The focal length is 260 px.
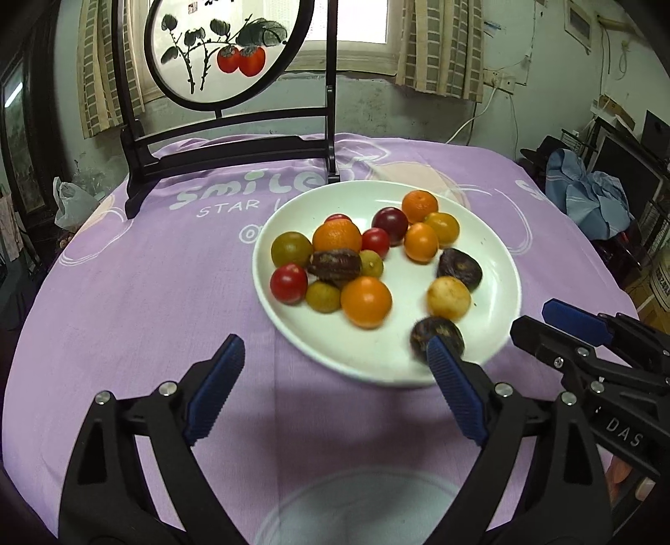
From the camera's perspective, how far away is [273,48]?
0.749 ft

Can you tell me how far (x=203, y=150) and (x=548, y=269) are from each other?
530 mm

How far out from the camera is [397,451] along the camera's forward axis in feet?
0.446

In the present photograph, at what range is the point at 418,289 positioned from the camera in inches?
9.08

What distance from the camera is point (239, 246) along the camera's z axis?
26.3cm

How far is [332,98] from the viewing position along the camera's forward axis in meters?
0.301

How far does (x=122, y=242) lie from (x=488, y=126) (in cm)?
129.6

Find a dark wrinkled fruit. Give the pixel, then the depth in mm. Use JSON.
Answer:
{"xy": [335, 265], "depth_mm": 187}

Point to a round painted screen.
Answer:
(228, 46)

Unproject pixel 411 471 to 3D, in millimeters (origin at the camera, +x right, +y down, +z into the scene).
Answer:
(51, 136, 125)

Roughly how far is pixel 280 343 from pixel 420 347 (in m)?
0.104

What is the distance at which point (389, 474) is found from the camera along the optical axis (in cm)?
12.5

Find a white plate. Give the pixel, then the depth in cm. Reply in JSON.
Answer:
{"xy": [498, 260], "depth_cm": 23.2}

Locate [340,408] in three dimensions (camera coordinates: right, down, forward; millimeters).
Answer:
(4, 98, 159)

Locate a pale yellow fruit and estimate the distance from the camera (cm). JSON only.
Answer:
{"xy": [448, 297], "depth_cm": 18.3}

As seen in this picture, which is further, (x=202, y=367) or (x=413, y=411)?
(x=413, y=411)

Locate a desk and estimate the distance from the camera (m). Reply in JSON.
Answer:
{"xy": [147, 294], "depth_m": 0.216}

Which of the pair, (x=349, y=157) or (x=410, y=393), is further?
(x=349, y=157)

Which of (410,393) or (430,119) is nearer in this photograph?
(410,393)

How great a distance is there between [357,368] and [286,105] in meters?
0.974

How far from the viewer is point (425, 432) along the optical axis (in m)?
0.144

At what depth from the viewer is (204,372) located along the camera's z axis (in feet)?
0.260
